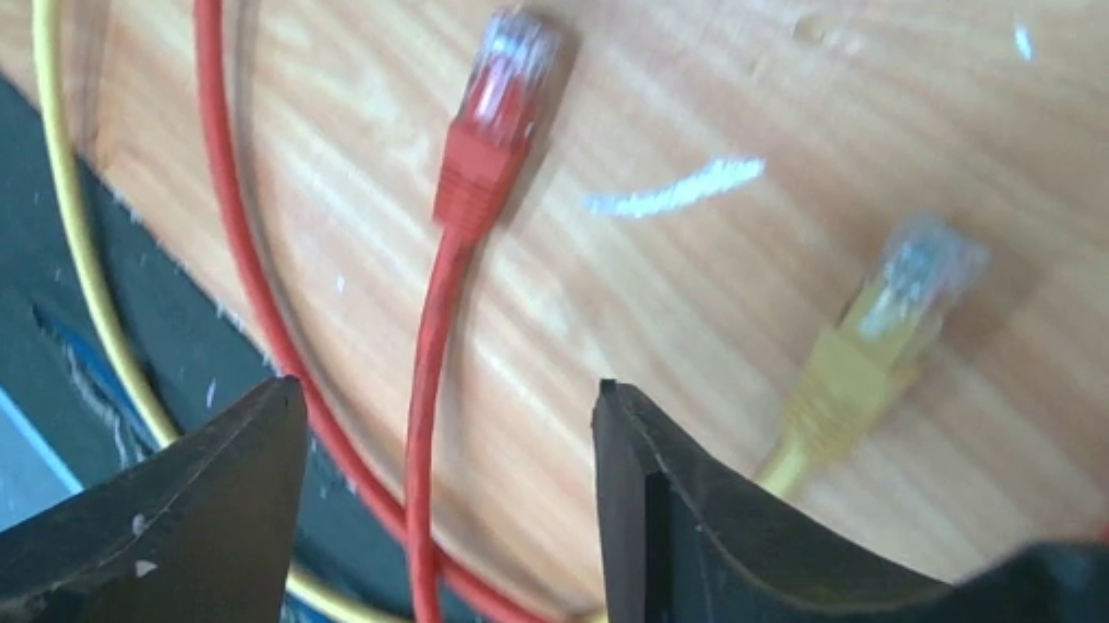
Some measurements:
1. Which way in the image should the red plug near (506, 94) be dragged so it ends up nearer the yellow plug near (859, 377), left or right?
right
2. If this photo were flipped upside down, would the red plug near (506, 94) appear above the yellow plug near (859, 377)?
no
3. If the red plug near (506, 94) is tapped gently on its left side as the camera sees it, so it shifts a bit, are the yellow plug near (859, 377) and the red plug near (506, 94) closer together or further apart afterwards?
closer together
